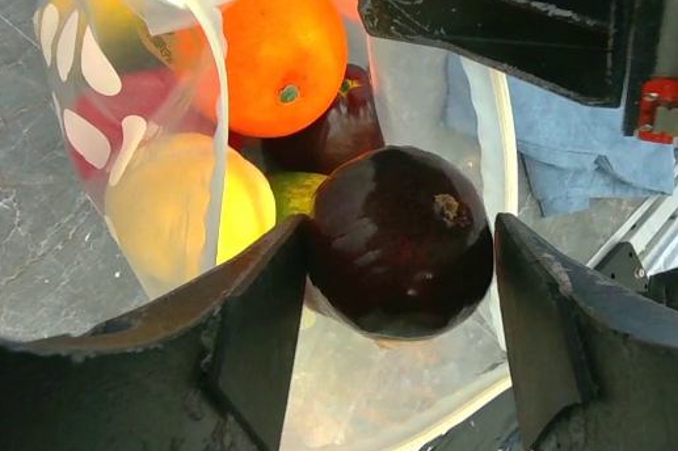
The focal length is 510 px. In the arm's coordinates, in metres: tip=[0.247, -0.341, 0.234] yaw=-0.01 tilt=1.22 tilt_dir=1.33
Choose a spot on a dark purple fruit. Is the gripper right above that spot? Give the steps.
Dark purple fruit: pixel (401, 241)
Spot straight below the gripper: (399, 225)
Offset right in the picture: about -0.012 m
Offset up in the picture: about -0.008 m
Picture right, in the arm's axes = (cos(yaw), sin(yaw)) = (cos(-0.01), sin(-0.01)) = (1.000, -0.010)
Picture up, in the arm's axes = (-sin(yaw), cos(yaw)) = (0.010, 1.000)
Move = offset right * picture right + offset up * picture up = -0.012 * (1.000, -0.010) + (-0.008) * (0.010, 1.000) = (-0.012, -0.008) m
Goal = tip + move = (0.247, -0.341) + (-0.012, -0.008) = (0.235, -0.349) m
Distance to move = sqrt((-0.012)^2 + (-0.008)^2) = 0.014 m
Lined up (within 0.02 m)? 0.014 < 0.02, so yes
